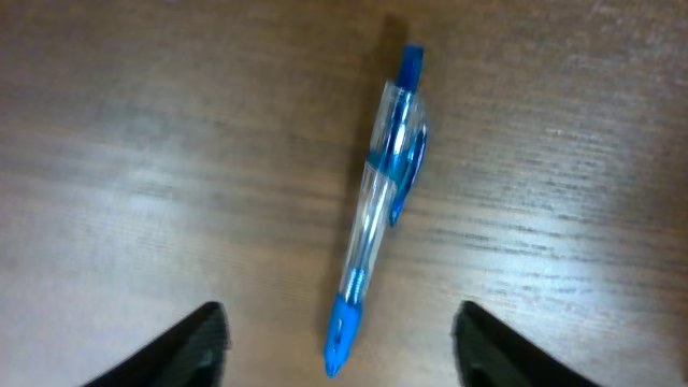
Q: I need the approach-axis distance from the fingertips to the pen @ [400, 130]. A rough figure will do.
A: Looks like 1in.
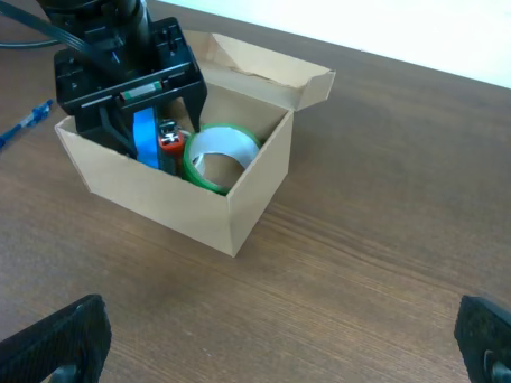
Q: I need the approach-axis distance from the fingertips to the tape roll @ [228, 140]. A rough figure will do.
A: Looks like 13in.
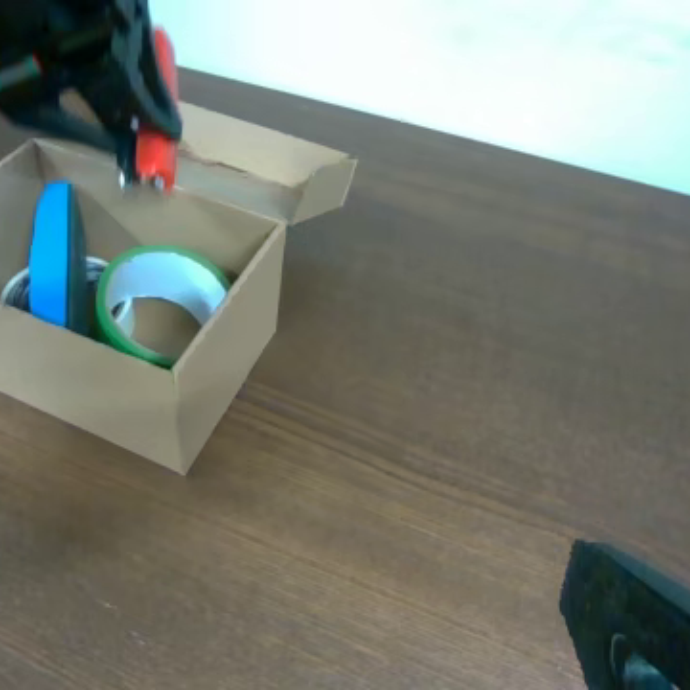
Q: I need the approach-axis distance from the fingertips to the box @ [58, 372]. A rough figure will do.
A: Looks like 10in.
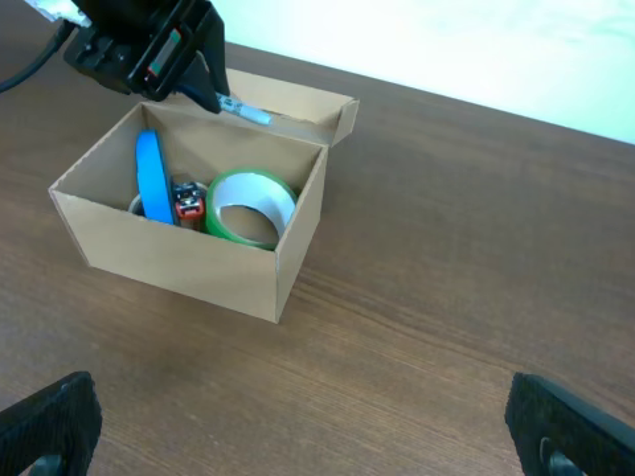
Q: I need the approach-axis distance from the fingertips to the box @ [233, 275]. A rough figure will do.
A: Looks like 9in.
